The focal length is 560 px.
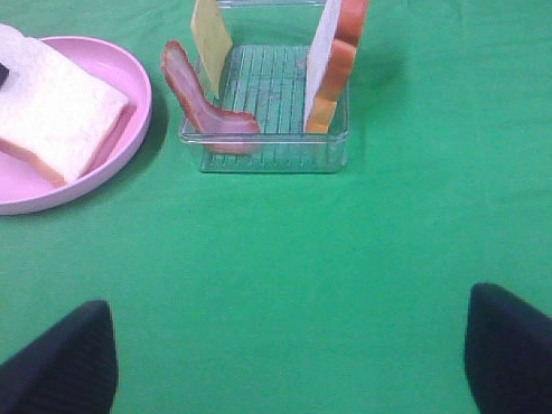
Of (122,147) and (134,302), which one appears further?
(122,147)

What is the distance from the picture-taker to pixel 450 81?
51.5cm

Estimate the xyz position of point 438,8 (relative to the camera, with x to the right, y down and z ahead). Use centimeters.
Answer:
(17.1, -20.9, 58.5)

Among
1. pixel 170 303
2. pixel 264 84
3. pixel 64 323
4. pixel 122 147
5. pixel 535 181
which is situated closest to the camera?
pixel 64 323

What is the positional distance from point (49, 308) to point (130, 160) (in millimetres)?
142

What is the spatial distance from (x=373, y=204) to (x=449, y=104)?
13.4 centimetres

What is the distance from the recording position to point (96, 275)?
0.41 metres

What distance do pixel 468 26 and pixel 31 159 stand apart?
1.416 ft

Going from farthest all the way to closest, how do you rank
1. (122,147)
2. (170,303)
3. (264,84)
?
(264,84) → (122,147) → (170,303)

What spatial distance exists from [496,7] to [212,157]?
34.9 cm

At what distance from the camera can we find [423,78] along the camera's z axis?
1.706 feet

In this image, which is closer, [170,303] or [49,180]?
[170,303]

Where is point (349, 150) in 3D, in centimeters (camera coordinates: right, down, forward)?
(6.3, -4.8, 47.2)

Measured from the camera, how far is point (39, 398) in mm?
88

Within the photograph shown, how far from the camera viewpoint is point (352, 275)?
1.306 feet

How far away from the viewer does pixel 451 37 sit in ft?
1.82

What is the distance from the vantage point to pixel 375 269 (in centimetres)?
40.0

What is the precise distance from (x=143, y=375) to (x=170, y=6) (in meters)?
0.42

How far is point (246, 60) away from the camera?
553 millimetres

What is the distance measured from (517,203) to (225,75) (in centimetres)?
28.8

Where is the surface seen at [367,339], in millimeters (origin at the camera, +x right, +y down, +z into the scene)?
(60, 86, 369)

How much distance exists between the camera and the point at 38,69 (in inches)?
18.83
